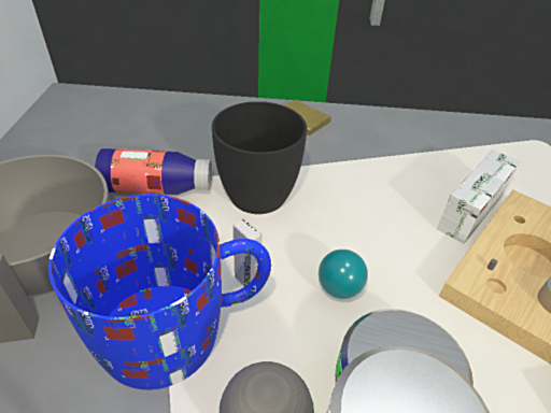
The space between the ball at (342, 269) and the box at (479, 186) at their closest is 4.1 inches.
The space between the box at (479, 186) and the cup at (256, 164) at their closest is 5.3 inches.
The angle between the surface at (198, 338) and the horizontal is 87 deg.
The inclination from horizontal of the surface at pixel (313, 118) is 1 deg.
